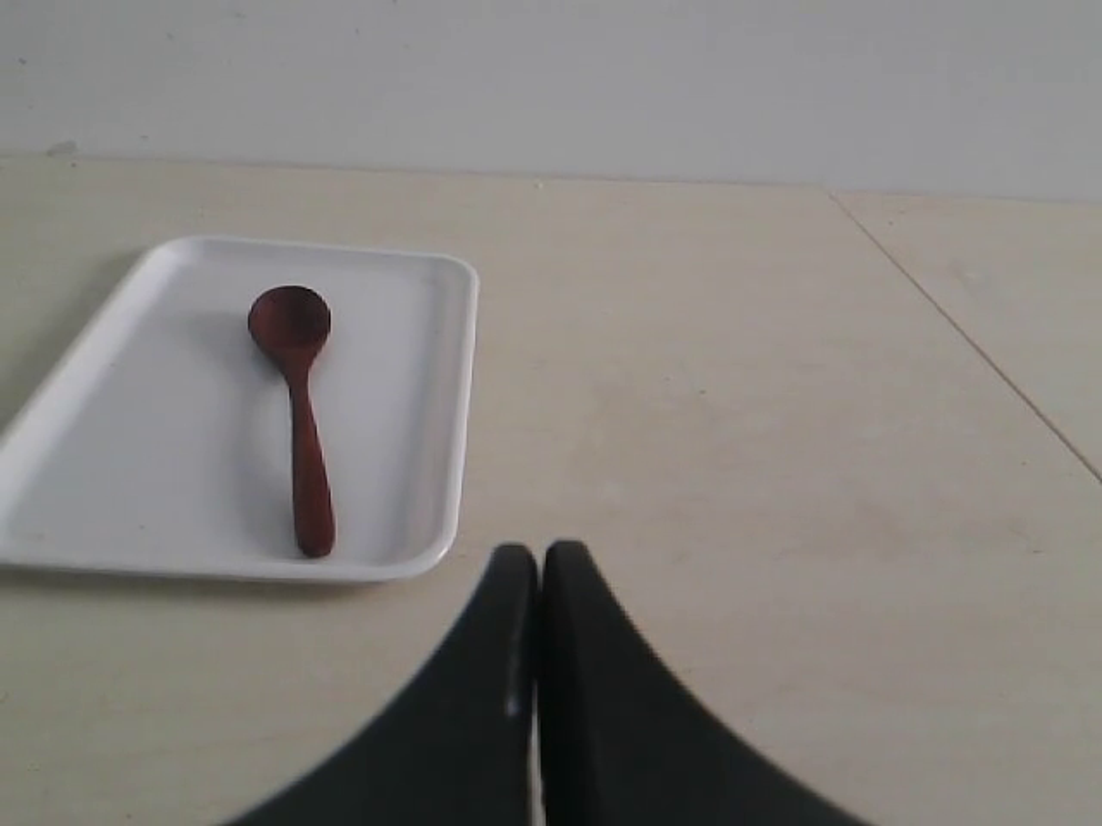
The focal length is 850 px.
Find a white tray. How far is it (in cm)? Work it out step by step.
Location: (147, 456)
Edge pixels: (36, 397), (465, 422)
Span in the image = sqrt((465 - 36)^2 + (422 - 397)^2) = 430 px
True span: about 19.6 cm
Distance = focal length * true span / span in the image = 850 * 19.6 / 430 = 38.7 cm
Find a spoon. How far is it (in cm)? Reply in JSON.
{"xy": [288, 317], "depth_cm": 44.6}
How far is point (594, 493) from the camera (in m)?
0.385
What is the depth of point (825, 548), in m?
0.369
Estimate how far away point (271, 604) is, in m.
0.319
